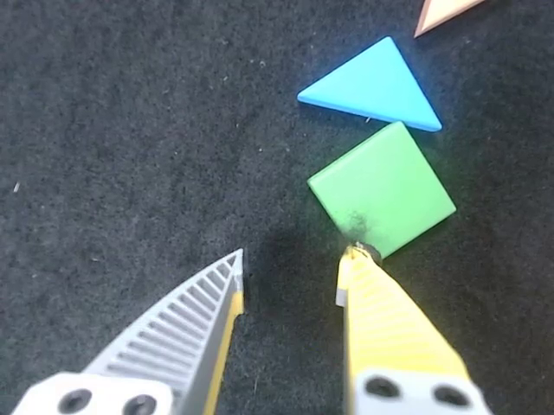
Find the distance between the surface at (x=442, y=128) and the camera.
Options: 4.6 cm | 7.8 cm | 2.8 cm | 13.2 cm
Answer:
13.2 cm
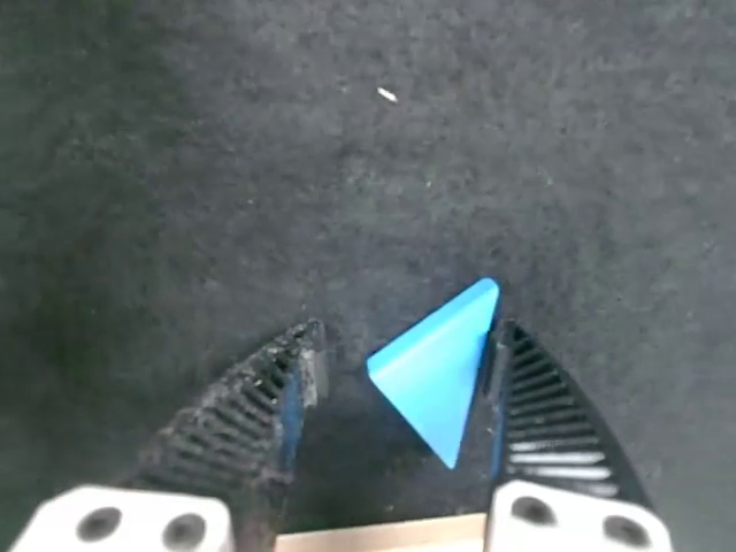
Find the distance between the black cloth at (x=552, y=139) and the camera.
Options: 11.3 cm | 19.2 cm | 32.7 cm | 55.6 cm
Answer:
11.3 cm
